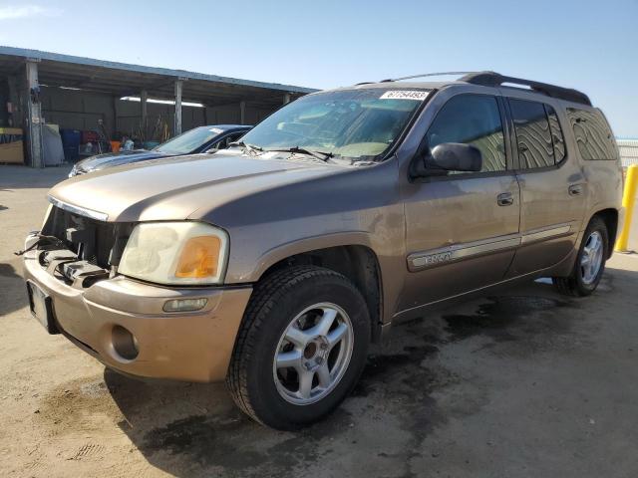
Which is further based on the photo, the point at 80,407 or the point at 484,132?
the point at 484,132

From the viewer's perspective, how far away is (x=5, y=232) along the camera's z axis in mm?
6840

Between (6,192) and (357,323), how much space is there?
36.2ft

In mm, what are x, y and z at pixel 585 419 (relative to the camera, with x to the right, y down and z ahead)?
(1408, 955, 2752)

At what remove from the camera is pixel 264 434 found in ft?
8.29

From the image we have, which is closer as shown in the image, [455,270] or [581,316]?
[455,270]

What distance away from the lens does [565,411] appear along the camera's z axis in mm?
2824

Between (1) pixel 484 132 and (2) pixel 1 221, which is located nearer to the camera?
(1) pixel 484 132

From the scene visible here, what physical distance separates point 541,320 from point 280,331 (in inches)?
111

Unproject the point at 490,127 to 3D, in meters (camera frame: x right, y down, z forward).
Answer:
(1.16, -0.75, 3.53)

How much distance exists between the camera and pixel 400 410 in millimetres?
2768

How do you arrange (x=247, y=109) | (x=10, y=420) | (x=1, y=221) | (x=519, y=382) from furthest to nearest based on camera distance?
(x=247, y=109) → (x=1, y=221) → (x=519, y=382) → (x=10, y=420)

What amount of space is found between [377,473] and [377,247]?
108 centimetres

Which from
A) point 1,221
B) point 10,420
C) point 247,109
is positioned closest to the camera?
point 10,420

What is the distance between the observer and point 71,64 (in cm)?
1944

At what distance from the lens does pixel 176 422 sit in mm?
2621

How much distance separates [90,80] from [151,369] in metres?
24.6

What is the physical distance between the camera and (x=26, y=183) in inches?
533

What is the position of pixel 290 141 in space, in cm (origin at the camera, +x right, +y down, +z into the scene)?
(-19, -64, 342)

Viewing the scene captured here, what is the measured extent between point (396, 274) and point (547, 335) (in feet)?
5.92

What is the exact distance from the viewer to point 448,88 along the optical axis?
3.29m

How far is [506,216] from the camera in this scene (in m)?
3.46

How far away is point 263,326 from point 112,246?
0.90 metres
